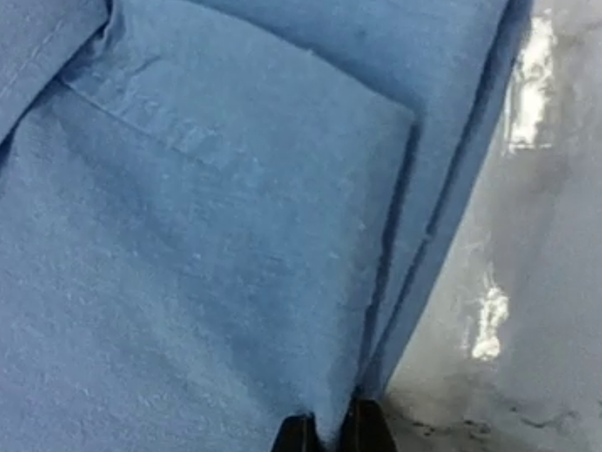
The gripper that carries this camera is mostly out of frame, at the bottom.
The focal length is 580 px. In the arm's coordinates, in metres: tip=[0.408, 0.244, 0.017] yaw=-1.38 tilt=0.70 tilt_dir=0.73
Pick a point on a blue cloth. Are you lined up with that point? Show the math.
Blue cloth: at (125, 201)
Spot straight below the gripper: (314, 439)
Offset right in the image ≈ -0.035 m
Offset up in the image ≈ 0.044 m
Image right, in the arm's axes = (cos(yaw), sin(yaw)) = (cos(-1.38), sin(-1.38)) = (0.190, -0.982)
Image up, in the arm's axes = (-sin(yaw), cos(yaw)) = (0.982, 0.190)
Move = offset right * image right + offset up * image up = -0.035 * (0.190, -0.982) + 0.044 * (0.982, 0.190) = (0.037, 0.043) m
New position = tip + move = (0.408, 0.244) + (0.037, 0.043) = (0.445, 0.287) m
Length of the move = sqrt(0.037^2 + 0.043^2) = 0.057 m
Lined up (within 0.02 m)? 0.057 >= 0.02, so no
